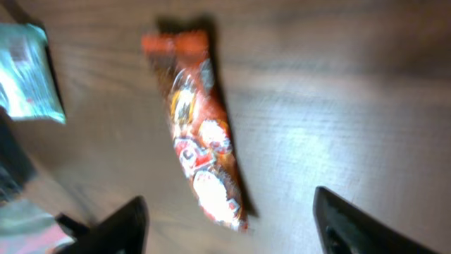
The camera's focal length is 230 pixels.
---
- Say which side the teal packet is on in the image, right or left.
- left
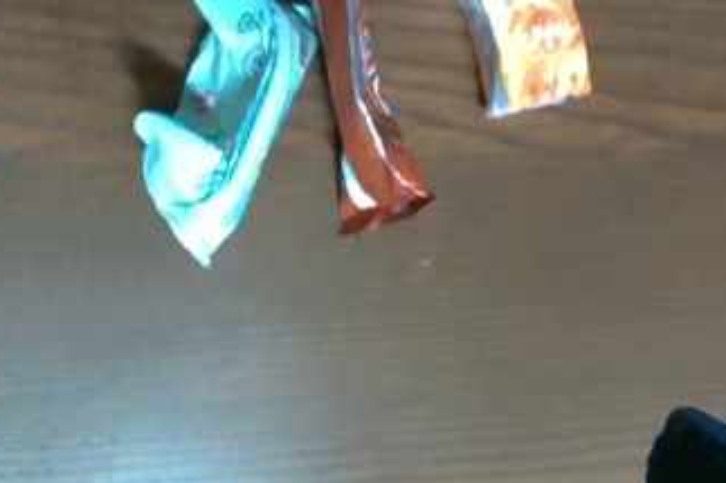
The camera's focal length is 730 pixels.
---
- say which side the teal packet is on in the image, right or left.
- left
